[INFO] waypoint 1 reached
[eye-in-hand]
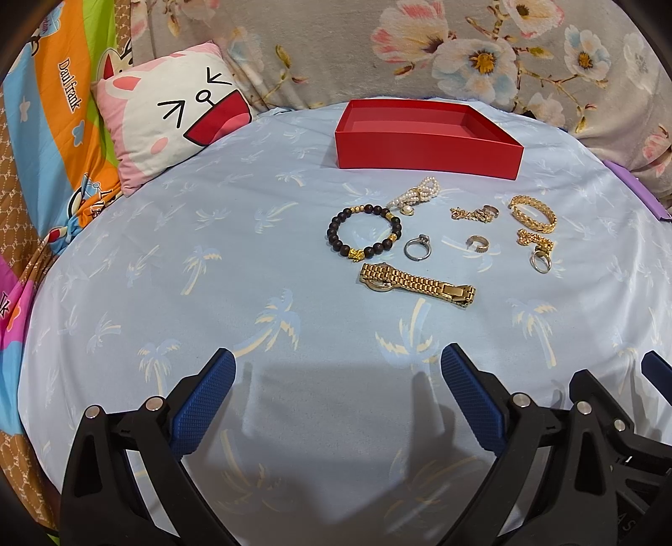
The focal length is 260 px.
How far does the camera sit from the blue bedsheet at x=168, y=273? Maybe 19.9 centimeters.
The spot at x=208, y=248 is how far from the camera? Close to 21.5 centimeters.
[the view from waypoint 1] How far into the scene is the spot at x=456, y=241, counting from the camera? About 19.1 centimeters.
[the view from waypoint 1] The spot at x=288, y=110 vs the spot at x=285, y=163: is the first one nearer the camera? no
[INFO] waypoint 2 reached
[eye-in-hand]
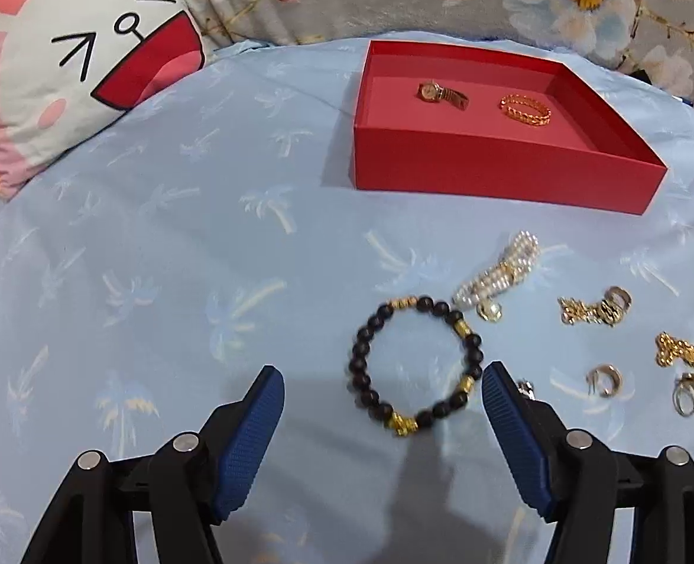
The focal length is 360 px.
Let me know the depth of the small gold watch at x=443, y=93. Approximately 33.6 centimeters.
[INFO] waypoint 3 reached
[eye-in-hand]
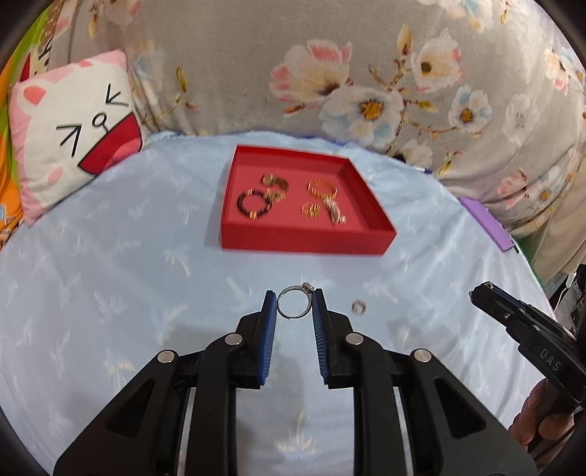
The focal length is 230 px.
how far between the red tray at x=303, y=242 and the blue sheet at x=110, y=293 Best guess: 25.2 centimeters.
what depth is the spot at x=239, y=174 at About 41.8 centimeters.
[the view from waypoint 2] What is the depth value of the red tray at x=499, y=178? Roughly 22.0 centimeters.
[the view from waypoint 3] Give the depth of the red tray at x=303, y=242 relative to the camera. The depth is 28.6 centimeters.
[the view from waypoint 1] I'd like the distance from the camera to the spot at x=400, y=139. About 26.2 centimeters from the camera.
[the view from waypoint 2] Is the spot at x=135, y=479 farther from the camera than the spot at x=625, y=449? no
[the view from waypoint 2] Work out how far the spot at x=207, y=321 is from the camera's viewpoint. The depth is 17.7 centimeters.
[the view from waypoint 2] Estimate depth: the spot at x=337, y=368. Roughly 15.9 centimeters from the viewpoint.
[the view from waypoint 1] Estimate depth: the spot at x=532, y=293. About 14.7 centimeters.
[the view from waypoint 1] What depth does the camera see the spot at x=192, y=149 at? Roughly 44.1 centimeters.
